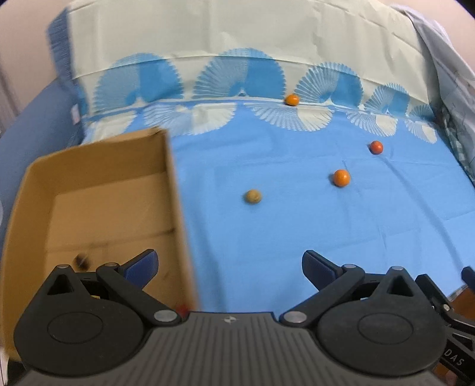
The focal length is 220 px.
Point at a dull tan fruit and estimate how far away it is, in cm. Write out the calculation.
Position in the image: (252, 196)
Endpoints: (244, 201), (261, 192)
Size in pixels = sqrt((261 - 244)^2 + (201 - 192)^2) = 19 px
True size ≈ 3.3 cm
Depth = focal length * true size / size in pixels = 220 * 3.3 / 19 = 38.2 cm
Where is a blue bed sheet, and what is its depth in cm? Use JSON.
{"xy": [267, 237], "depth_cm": 36.2}
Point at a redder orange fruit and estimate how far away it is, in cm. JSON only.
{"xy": [376, 146], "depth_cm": 49.1}
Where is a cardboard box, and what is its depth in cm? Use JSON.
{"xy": [98, 184], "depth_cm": 37.3}
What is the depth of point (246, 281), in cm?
31.6
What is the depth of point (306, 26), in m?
0.45
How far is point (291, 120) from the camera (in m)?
0.56
